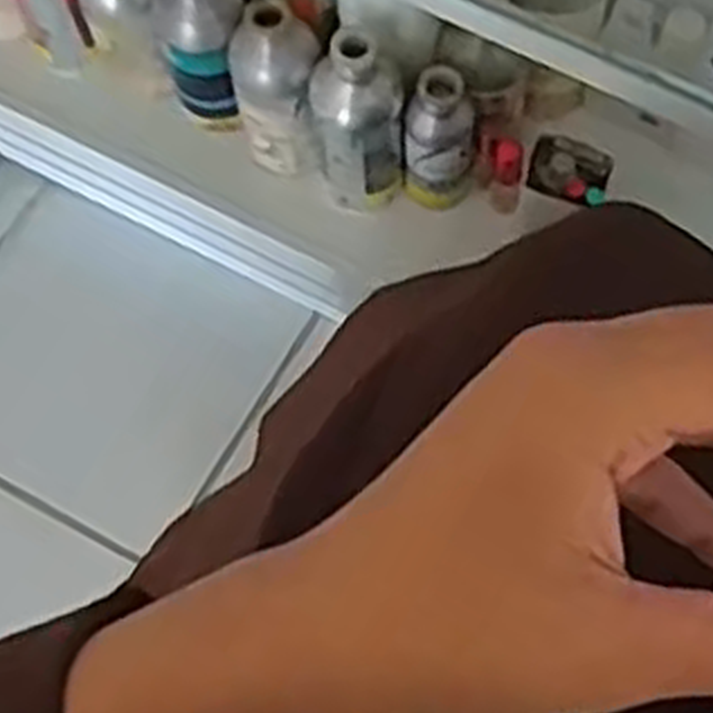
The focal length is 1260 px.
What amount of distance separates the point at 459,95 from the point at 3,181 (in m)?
0.501

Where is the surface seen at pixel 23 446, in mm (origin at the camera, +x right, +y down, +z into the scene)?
(-321, 86, 1275)

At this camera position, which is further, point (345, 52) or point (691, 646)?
point (345, 52)

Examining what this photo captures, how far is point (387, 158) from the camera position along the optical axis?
1.009m

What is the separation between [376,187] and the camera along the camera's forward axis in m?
1.030

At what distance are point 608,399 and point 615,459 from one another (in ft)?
0.041

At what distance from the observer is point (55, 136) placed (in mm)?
1227

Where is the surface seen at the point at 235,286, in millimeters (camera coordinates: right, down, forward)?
(-127, -75, 1363)

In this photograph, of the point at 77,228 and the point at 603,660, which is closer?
the point at 603,660

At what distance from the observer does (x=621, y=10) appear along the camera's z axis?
989mm

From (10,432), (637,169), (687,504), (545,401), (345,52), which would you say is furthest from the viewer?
(10,432)

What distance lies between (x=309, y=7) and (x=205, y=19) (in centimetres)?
8.4

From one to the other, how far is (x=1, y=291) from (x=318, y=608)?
1026mm

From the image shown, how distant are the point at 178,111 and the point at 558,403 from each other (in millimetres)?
893

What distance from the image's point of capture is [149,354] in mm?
1330

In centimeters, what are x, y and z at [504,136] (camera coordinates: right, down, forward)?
(12.1, -18.0, 101.4)

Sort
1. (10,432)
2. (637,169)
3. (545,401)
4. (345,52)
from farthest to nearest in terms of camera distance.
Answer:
(10,432)
(637,169)
(345,52)
(545,401)

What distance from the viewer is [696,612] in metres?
0.253

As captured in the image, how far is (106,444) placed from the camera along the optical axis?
1321 millimetres

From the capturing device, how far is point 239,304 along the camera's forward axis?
136.7cm

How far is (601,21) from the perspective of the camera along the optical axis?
99.8 centimetres

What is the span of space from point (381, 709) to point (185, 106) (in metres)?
0.881
